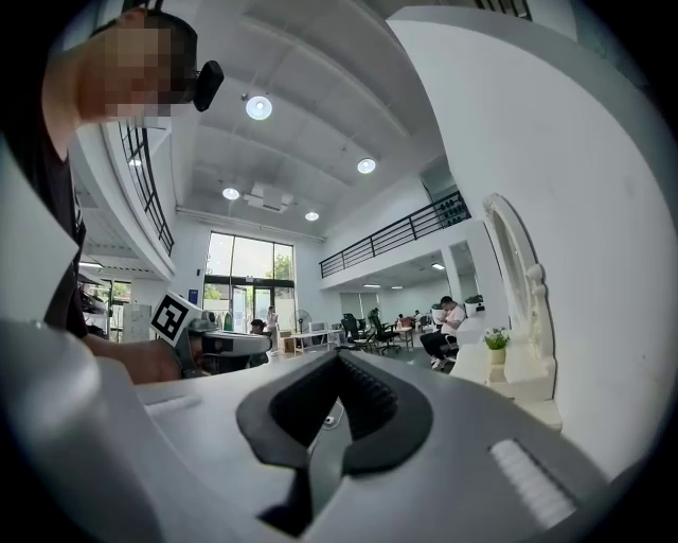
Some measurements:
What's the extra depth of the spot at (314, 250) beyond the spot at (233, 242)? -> approx. 1.99 meters
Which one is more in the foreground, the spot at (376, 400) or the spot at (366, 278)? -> the spot at (376, 400)
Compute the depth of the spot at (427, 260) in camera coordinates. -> approx. 4.34 meters
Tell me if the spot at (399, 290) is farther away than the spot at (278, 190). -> yep
